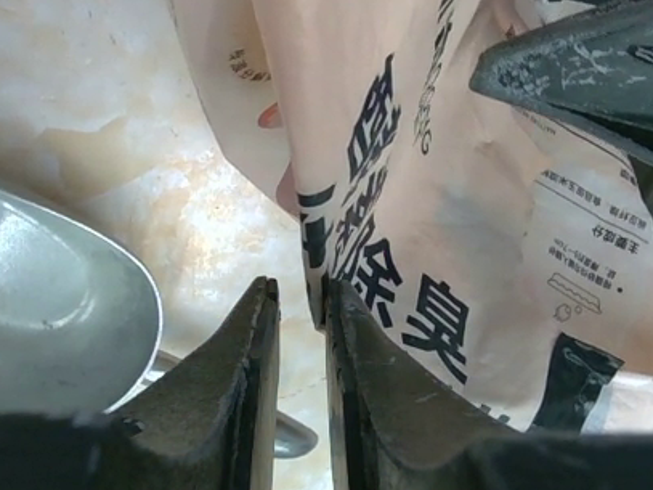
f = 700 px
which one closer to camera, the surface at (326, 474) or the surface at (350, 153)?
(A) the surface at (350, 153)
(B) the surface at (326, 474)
A

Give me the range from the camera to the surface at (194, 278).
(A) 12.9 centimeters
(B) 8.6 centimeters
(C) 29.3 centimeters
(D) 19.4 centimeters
C

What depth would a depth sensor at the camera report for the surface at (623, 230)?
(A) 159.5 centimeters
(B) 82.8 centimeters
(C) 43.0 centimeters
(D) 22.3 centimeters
D

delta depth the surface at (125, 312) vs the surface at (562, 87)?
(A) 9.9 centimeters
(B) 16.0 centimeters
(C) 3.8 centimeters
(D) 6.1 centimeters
A

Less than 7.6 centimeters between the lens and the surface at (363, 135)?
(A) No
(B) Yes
A

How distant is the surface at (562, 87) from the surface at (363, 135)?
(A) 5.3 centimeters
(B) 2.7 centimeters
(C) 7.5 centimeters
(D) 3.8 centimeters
A

